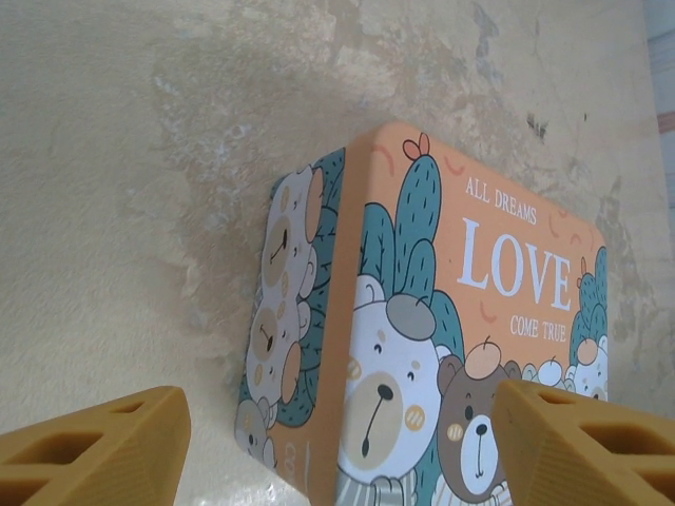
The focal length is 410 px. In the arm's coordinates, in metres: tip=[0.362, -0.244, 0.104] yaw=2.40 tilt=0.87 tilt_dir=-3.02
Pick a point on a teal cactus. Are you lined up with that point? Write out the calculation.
Teal cactus: at (378, 229)
Where the gripper would land if it went straight down: (204, 367)
Offset right in the image ≈ 0.024 m
Offset up in the image ≈ 0.046 m
Image right, in the arm's axes = (cos(yaw), sin(yaw)) = (cos(2.40), sin(2.40)) = (-0.737, 0.675)
Image up, in the arm's axes = (-sin(yaw), cos(yaw)) = (-0.675, -0.737)
Move = offset right × image right + offset up × image up = 0.024 × (-0.737, 0.675) + 0.046 × (-0.675, -0.737) = (-0.049, -0.018) m
Goal = tip + move = (0.362, -0.244) + (-0.049, -0.018) = (0.313, -0.262) m
Distance to move = √((-0.049)² + (-0.018)²) = 0.052 m
Lined up (within 0.02 m)? 0.052 ≥ 0.02, so no
